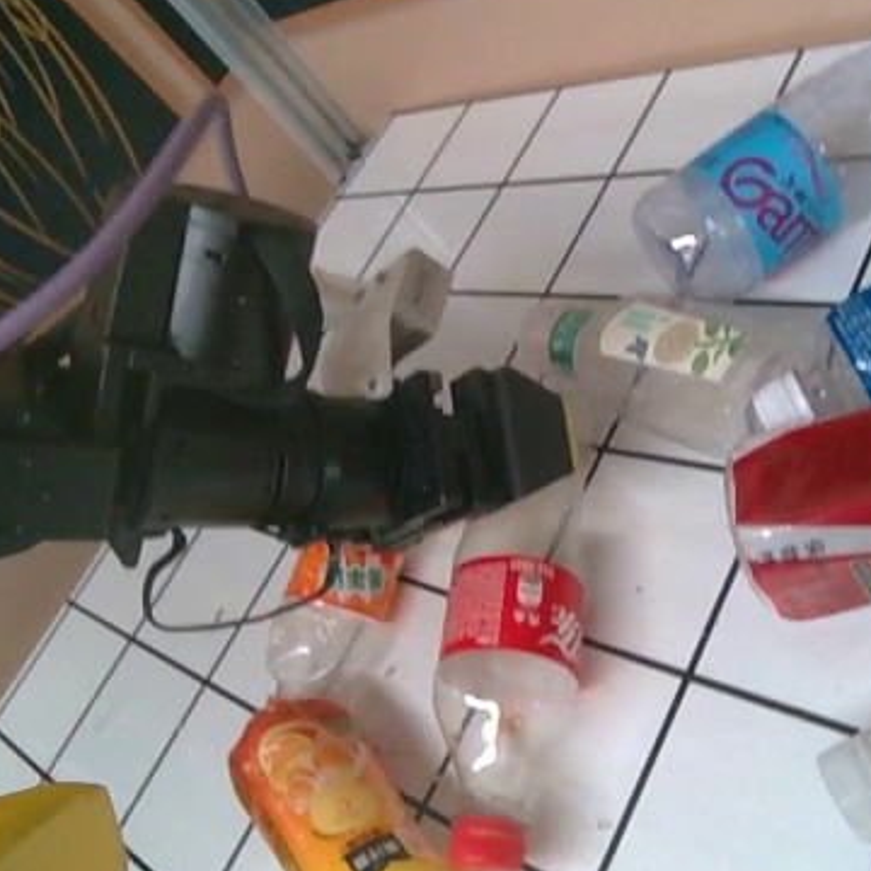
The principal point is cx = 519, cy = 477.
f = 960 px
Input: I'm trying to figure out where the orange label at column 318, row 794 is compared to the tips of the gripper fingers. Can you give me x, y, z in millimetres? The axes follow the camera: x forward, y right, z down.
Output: (312, -88, 101)
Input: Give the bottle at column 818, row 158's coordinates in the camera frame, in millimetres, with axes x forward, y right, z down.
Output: (450, 142, -151)
